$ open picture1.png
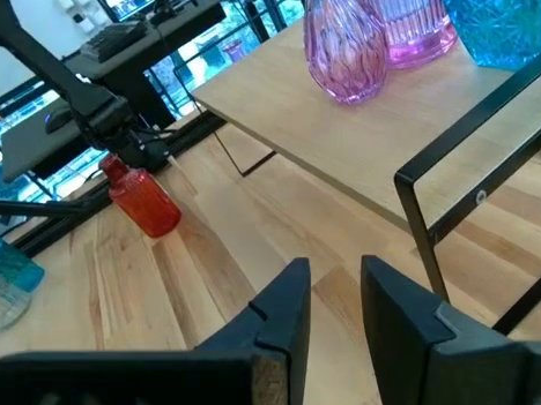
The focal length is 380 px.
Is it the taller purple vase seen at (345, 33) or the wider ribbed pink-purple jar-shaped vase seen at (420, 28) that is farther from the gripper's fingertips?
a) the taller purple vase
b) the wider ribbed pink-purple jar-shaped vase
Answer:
b
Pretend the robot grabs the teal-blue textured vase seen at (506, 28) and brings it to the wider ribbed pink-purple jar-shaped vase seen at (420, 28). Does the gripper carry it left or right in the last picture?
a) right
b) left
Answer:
b
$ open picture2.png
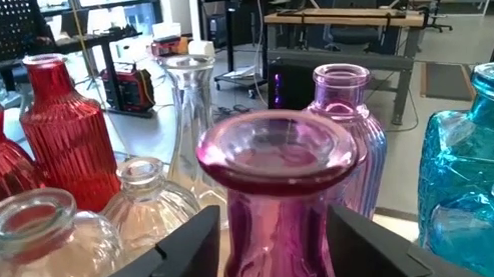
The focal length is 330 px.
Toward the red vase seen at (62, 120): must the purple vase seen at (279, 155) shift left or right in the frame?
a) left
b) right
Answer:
a
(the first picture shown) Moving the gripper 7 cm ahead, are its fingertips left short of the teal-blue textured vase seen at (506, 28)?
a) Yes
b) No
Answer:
a
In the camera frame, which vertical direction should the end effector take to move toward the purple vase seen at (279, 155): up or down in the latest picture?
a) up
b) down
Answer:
a
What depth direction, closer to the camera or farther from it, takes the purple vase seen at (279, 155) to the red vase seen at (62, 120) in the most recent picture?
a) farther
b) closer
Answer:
a
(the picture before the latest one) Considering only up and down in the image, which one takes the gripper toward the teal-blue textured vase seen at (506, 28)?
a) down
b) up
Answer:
b
